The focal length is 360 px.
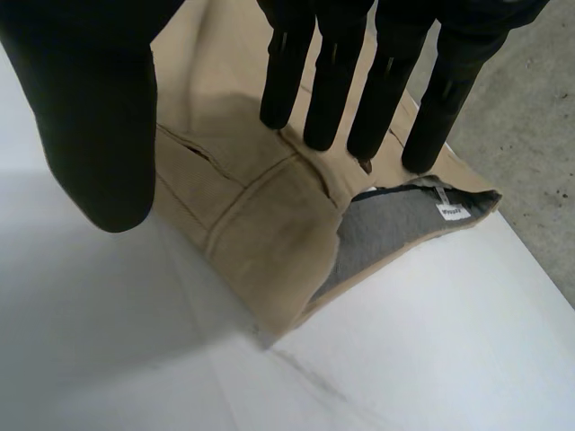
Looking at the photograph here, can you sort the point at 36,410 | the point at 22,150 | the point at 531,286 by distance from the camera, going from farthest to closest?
the point at 531,286, the point at 22,150, the point at 36,410

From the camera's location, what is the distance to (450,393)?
9.51 inches

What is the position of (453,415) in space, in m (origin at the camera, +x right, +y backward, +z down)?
(0.112, -0.232, 0.134)

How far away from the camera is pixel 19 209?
160 millimetres

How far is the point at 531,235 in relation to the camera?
510 mm

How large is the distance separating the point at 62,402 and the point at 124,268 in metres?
0.059

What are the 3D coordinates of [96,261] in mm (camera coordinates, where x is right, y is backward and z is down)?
(-88, -165, 23)

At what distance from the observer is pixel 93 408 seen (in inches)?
5.32

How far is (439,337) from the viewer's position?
0.264 meters

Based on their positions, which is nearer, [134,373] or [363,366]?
[134,373]

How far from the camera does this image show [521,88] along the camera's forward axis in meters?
0.507

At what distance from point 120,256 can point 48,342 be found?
0.046m

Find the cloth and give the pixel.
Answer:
(252,215)

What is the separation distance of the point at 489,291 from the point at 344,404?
0.220m

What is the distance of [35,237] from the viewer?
15.7cm

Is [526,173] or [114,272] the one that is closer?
[114,272]

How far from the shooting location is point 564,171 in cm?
48.1

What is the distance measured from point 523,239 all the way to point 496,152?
136mm
